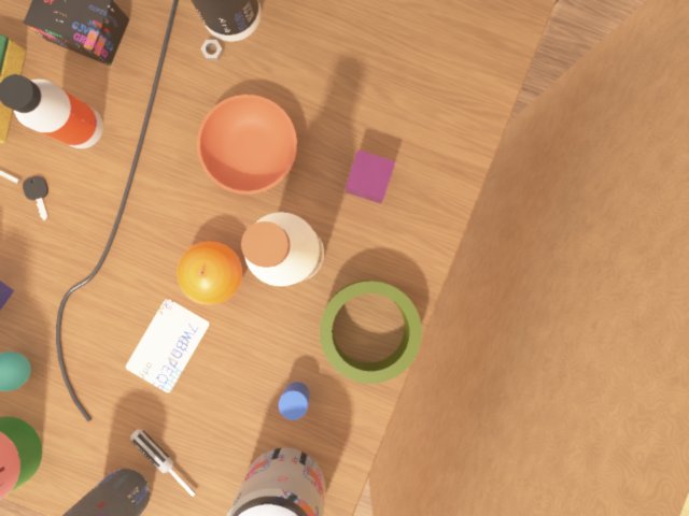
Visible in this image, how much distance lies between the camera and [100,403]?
0.582m

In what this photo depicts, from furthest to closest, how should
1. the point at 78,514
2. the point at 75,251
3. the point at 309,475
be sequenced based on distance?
the point at 75,251, the point at 309,475, the point at 78,514

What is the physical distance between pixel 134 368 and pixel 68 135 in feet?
0.805

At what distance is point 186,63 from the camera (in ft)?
1.930

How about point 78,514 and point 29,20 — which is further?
point 29,20

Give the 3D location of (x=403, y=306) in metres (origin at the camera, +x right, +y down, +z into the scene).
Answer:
(0.057, 0.048, 0.536)

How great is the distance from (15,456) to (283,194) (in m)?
0.370

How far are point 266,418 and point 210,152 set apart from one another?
28.6 cm

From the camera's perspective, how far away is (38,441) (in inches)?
22.73

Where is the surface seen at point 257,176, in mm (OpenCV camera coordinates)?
(-92, -86, 581)

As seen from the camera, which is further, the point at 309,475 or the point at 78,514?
the point at 309,475

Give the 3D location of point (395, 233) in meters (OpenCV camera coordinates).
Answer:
(0.054, -0.026, 0.585)

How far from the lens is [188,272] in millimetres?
528

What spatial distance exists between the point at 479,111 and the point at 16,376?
1.801 feet

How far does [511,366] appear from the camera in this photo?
569mm

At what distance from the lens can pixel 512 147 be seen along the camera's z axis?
3.184 ft

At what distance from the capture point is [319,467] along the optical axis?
22.62 inches

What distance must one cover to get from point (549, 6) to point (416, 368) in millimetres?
671

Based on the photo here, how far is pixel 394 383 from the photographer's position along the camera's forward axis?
58.3cm

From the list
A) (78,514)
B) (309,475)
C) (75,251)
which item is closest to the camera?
(78,514)

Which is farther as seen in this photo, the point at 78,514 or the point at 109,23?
the point at 109,23

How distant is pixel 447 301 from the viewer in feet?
3.308

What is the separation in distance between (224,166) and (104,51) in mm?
168
